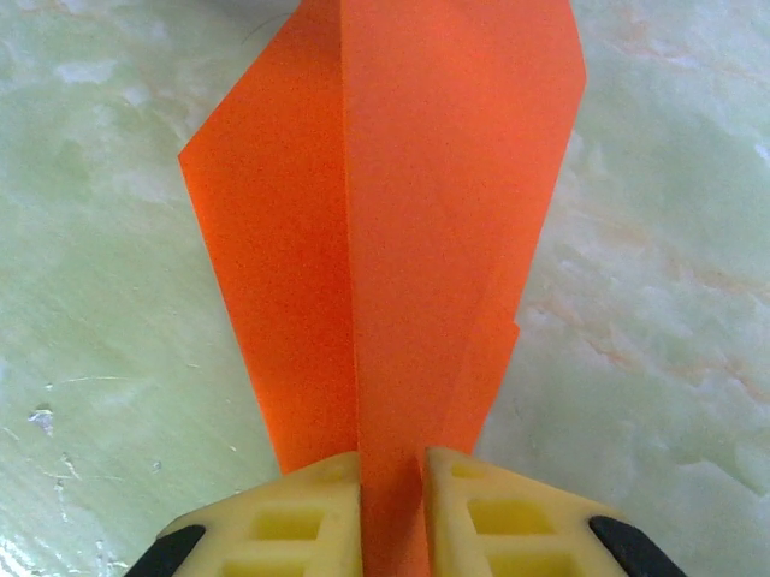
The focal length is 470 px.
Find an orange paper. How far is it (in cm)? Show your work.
Pixel: (369, 174)
Endpoints: (199, 216), (517, 302)
Size in pixels = √((517 - 199)² + (302 - 216)²) = 329 px
Actual size ≈ 8.8 cm
Distance = focal length × actual size / size in pixels = 470 × 8.8 / 329 = 12.6 cm
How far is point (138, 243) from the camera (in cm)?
11.3
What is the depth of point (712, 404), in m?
0.14
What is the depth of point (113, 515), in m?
0.09
